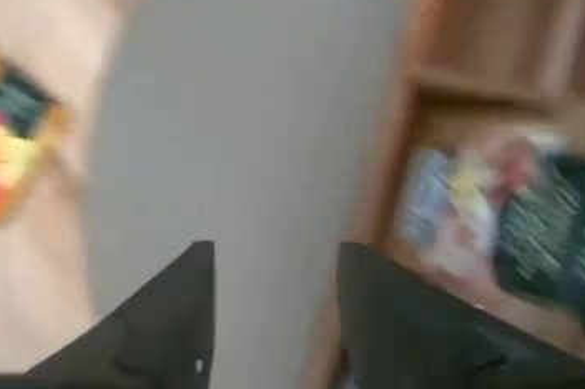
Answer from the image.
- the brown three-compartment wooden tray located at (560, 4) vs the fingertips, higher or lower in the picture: Higher.
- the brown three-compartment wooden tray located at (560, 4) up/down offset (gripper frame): 0.045m up.
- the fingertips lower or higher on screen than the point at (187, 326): Higher.
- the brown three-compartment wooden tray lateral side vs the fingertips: Right.
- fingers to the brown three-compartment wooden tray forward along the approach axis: 0.112m.
